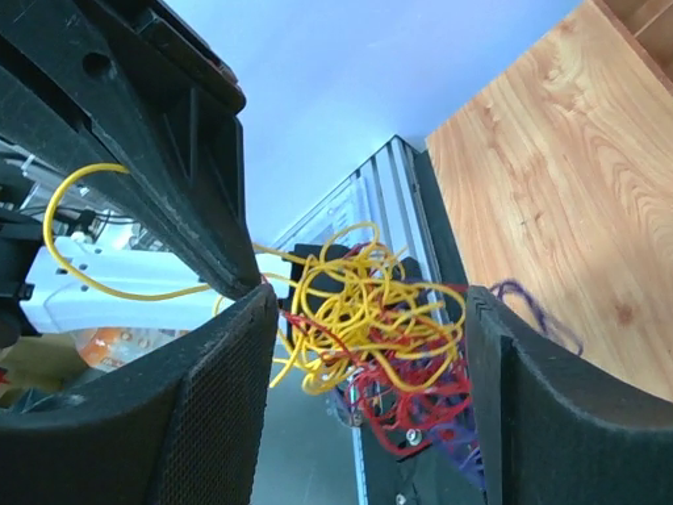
Input: depth check: pixel 581,250 vs pixel 107,393, which is farther
Output: pixel 581,250
Input: Pixel 107,393 is how far from pixel 581,250? Use inches.
Output: 16.8 inches
Input: From the camera, how far is pixel 113,412? Use inches.
Output: 2.8 inches
Input: Could you check which is nearer to the camera, pixel 508,107 or pixel 189,38?
Output: pixel 189,38
